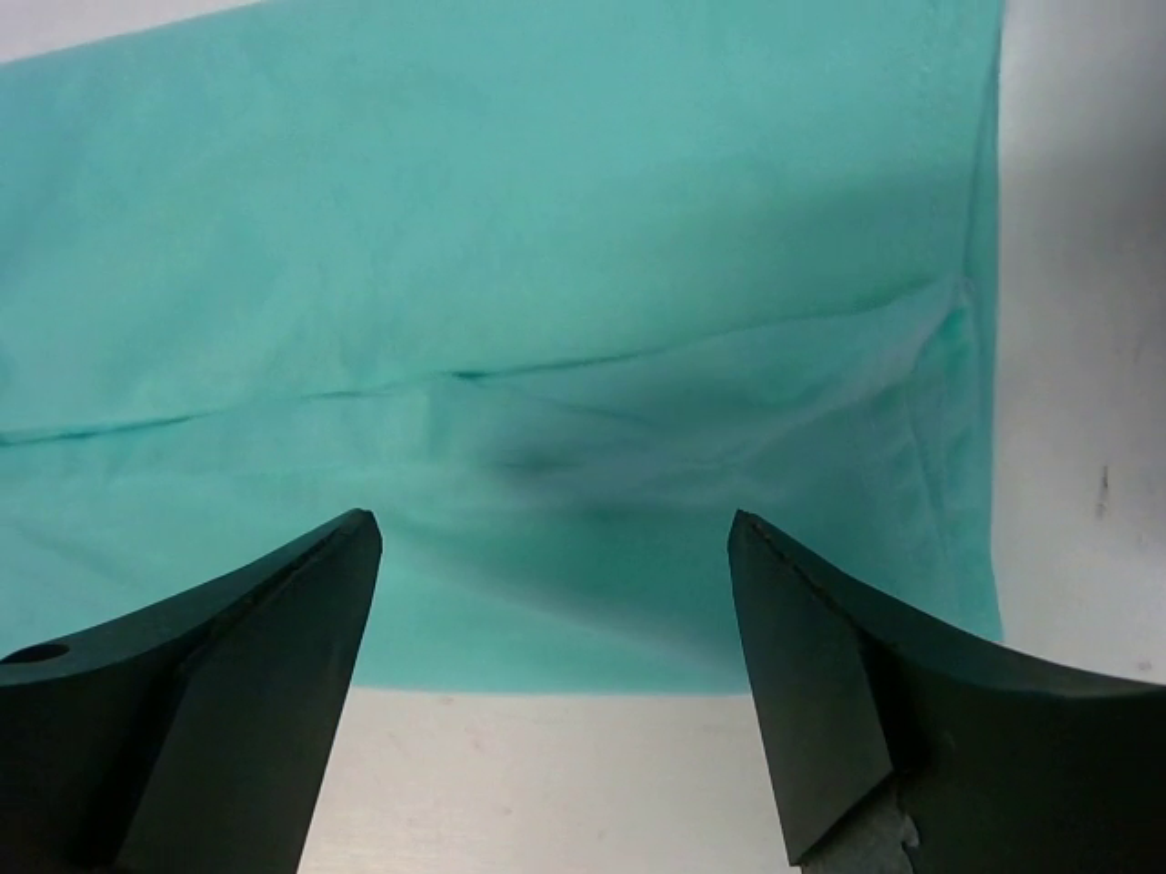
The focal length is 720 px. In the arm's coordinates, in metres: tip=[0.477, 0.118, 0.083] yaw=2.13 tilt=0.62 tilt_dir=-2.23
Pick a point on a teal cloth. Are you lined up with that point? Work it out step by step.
Teal cloth: at (543, 283)
Spot straight below the gripper: (617, 435)
Error right in the image ≈ -0.022 m
Error up in the image ≈ 0.044 m
Image right, in the arm's axes = (cos(yaw), sin(yaw)) = (cos(2.13), sin(2.13)) = (-0.531, 0.848)
Image up, in the arm's axes = (-sin(yaw), cos(yaw)) = (-0.848, -0.531)
Move = error right * image right + error up * image up = -0.022 * (-0.531, 0.848) + 0.044 * (-0.848, -0.531) = (-0.026, -0.042) m
Goal = tip + move = (0.477, 0.118) + (-0.026, -0.042) = (0.451, 0.076) m
Distance to move = sqrt((-0.026)^2 + (-0.042)^2) = 0.049 m
Lined up (within 0.02 m)? 0.049 >= 0.02, so no
